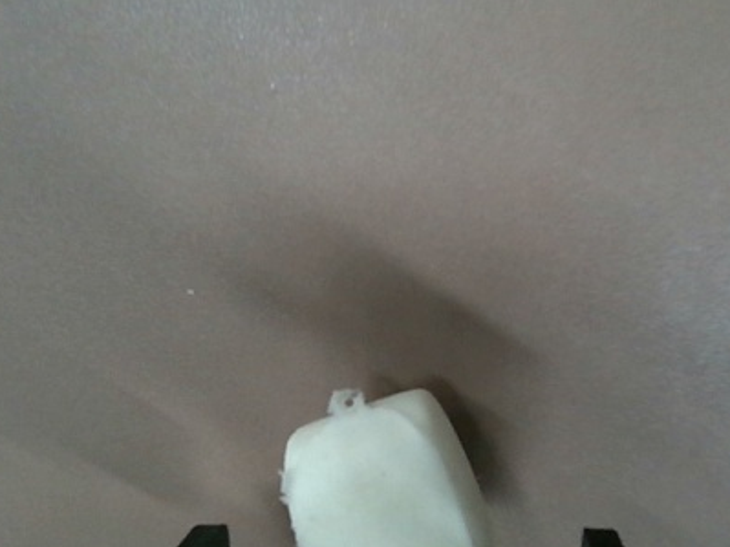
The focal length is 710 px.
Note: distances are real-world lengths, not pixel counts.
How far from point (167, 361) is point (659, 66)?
131 mm

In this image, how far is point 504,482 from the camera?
0.567ft

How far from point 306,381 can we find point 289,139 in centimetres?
5.6

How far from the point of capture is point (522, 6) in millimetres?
150

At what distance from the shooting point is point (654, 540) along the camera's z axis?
0.565 feet

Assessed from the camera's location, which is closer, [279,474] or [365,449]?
[365,449]

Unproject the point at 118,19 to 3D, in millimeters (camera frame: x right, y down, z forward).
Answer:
(-51, -53, 159)

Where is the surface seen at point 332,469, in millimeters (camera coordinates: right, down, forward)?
(-7, 40, 146)

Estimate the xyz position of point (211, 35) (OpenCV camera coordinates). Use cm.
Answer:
(-3.2, -5.0, 15.8)

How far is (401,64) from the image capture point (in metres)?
0.155

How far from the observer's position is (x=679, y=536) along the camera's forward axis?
0.171 meters

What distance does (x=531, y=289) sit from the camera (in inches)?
6.39

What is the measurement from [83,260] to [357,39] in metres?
0.080

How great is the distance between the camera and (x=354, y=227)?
163 mm

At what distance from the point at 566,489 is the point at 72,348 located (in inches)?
4.90

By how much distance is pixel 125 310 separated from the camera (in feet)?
0.564

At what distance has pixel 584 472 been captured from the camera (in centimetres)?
17.0

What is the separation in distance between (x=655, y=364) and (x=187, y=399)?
0.113 m

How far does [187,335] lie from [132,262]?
0.021 m

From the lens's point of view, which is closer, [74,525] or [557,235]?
[557,235]
